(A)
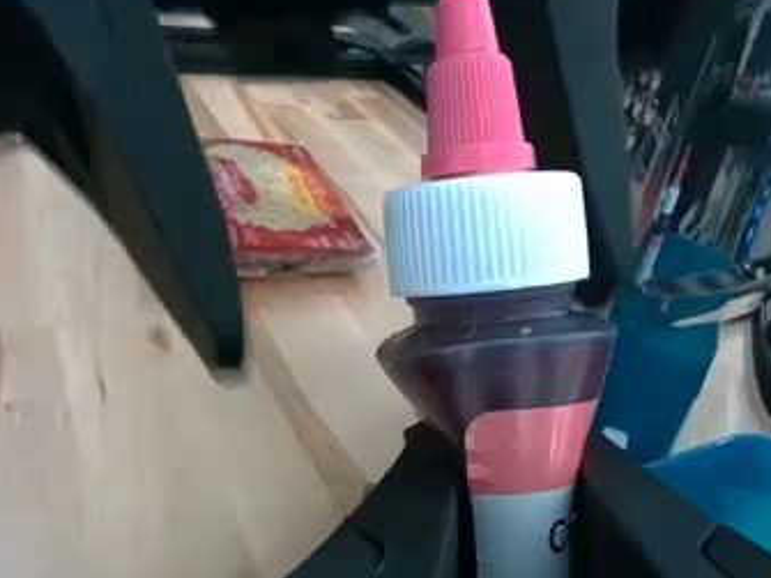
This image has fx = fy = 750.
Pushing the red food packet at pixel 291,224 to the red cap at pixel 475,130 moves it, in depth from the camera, closer
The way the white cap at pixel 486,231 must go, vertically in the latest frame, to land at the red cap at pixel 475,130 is up.
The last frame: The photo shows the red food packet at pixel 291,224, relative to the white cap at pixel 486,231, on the left.
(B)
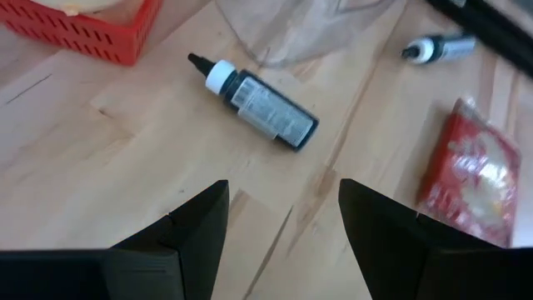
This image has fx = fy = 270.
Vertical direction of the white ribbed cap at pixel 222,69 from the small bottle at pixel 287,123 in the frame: up
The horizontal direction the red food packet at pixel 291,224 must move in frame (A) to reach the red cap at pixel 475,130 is right.
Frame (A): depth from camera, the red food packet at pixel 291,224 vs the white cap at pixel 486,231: farther
